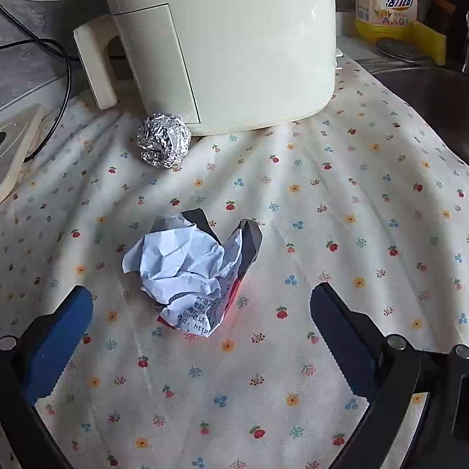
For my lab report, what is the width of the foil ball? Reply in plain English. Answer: I'd put it at 47 mm.
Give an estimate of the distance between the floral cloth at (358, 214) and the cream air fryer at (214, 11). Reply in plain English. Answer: My estimate is 177 mm.
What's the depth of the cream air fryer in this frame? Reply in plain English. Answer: The cream air fryer sits about 158 mm away.
